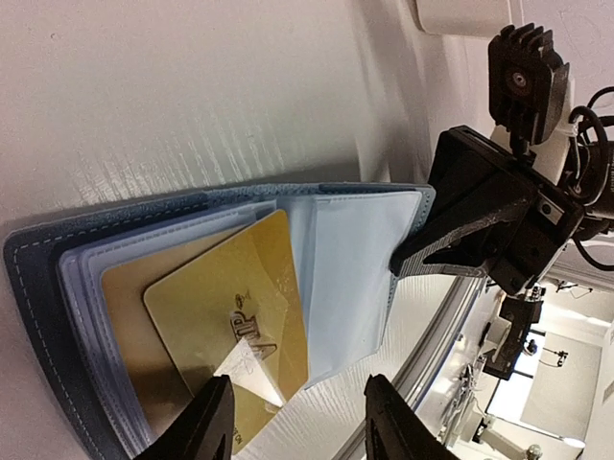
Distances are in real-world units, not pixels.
Going straight from point x=320, y=243 to point x=155, y=242 covers 2.4 inches.
The depth of point x=267, y=224 is 4.0 inches.
The depth at point x=224, y=166 is 3.9 inches.
Relative to the camera, point x=290, y=201 sits at a depth of 4.2 inches.
From where the picture was taken, point x=155, y=242 is about 2.9 inches away.
